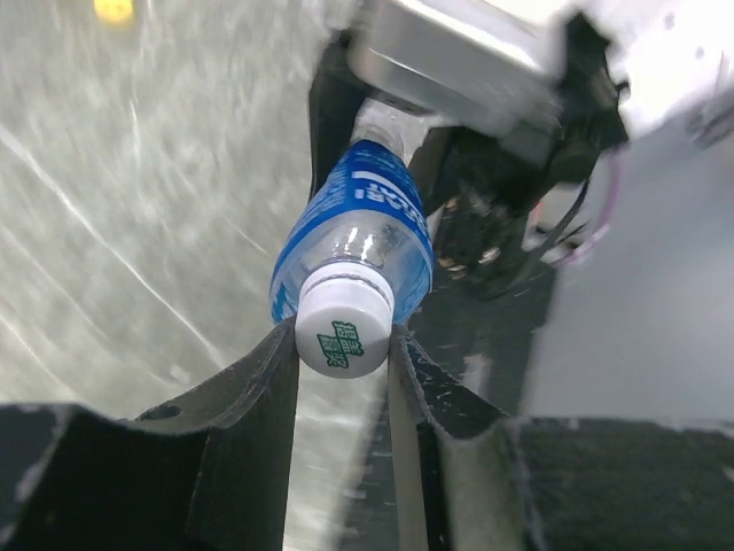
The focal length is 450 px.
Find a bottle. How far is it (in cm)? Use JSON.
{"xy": [352, 272], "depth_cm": 13.8}
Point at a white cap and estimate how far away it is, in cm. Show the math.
Pixel: (348, 301)
Endpoints: (298, 313), (391, 326)
Span in the image = √((391 - 298)² + (326 - 313)²) = 94 px
Real span ≈ 2.8 cm
Distance from the camera = focal length × real span / span in the image = 450 × 2.8 / 94 = 13.4 cm
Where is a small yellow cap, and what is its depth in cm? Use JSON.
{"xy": [118, 16], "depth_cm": 37.0}
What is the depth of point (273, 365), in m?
0.102
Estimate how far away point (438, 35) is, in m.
0.093
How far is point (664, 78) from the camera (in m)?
0.274
